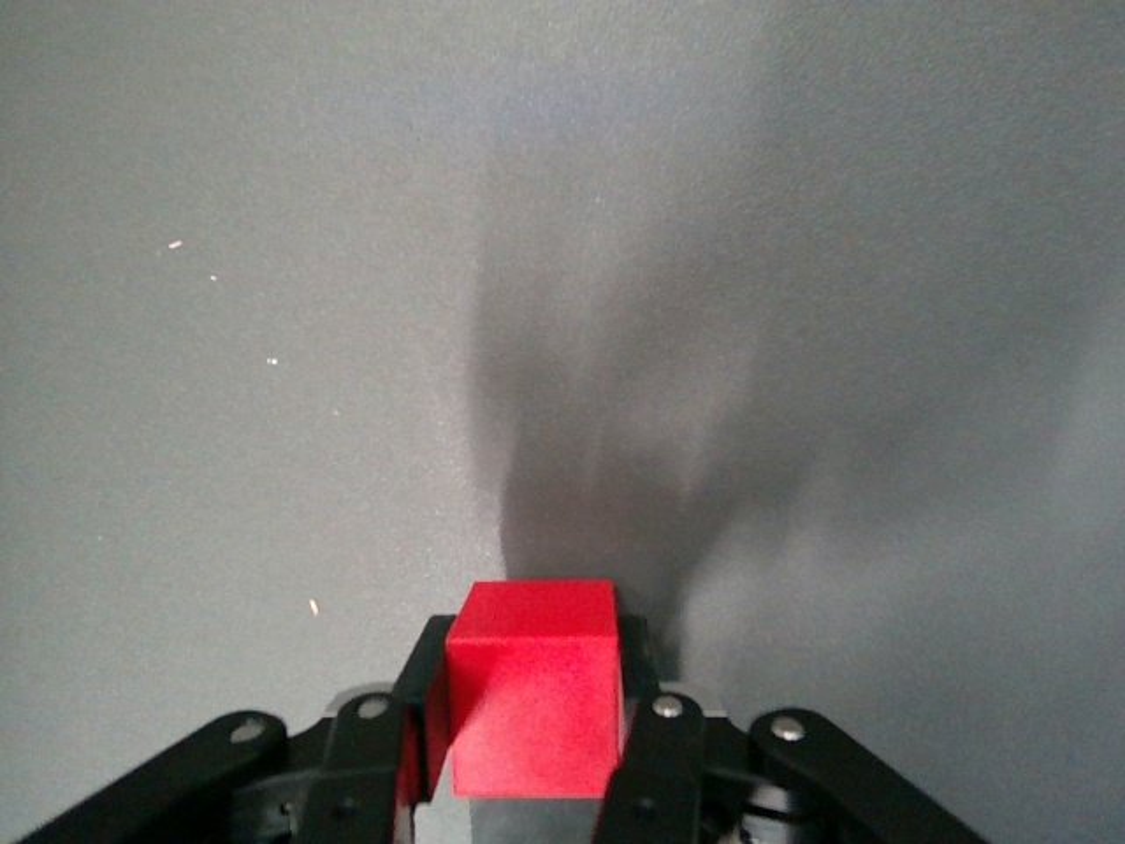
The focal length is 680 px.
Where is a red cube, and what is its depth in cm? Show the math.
Pixel: (533, 651)
Endpoints: (534, 581), (534, 797)
Size in pixels = 797 - 581 = 216 px
Physical size ≈ 4.7 cm
Depth = focal length * physical size / size in pixels = 680 * 4.7 / 216 = 14.8 cm
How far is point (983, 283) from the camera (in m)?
0.143
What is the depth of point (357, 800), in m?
0.087
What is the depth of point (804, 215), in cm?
14.4
